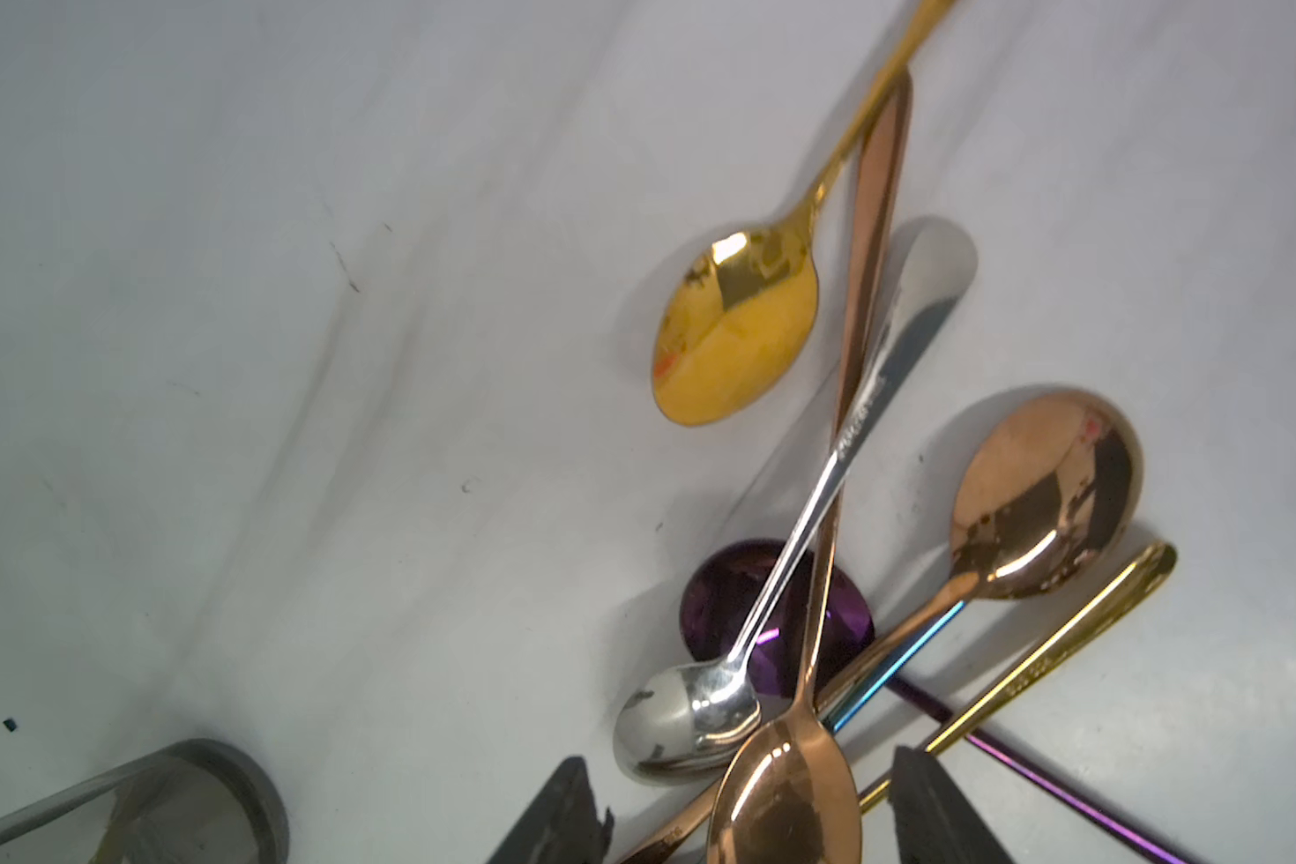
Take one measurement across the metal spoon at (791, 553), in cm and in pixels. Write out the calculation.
Physical size ≈ 15.4 cm
Opposite edges: (652, 777), (975, 258)
Apparent size = √((975 − 652)² + (777 − 258)²) = 611 px
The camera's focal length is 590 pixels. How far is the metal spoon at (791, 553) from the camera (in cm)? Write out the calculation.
Distance from the camera = focal length × physical size / apparent size = 590 × 15.4 / 611 = 14.9 cm
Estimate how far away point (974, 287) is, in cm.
14.6
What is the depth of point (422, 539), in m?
0.174
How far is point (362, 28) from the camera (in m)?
0.160
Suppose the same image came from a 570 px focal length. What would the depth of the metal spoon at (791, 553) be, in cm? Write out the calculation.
Distance from the camera = focal length × physical size / apparent size = 570 × 15.4 / 611 = 14.4 cm
